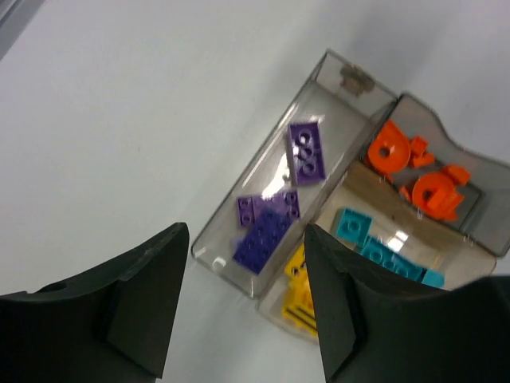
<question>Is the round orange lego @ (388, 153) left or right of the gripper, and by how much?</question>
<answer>Right by 14.9 centimeters.</answer>
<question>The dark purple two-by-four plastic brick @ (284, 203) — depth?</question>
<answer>32.1 centimeters.</answer>
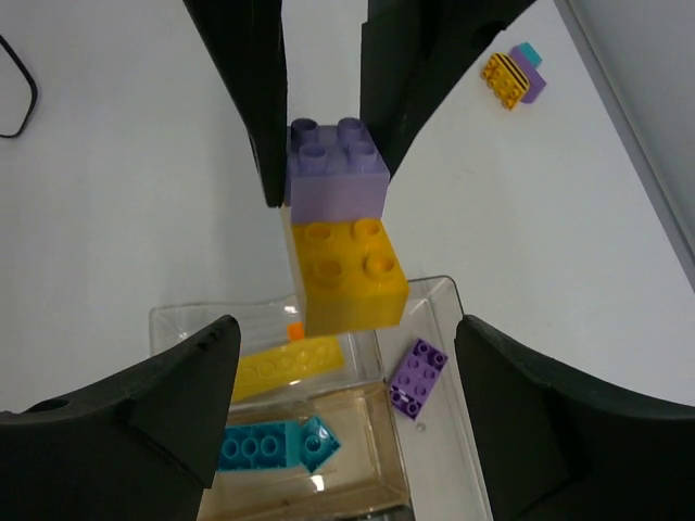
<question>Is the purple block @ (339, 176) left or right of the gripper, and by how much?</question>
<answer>Left by 0.2 centimeters.</answer>
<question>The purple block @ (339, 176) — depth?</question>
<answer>13.6 centimeters.</answer>
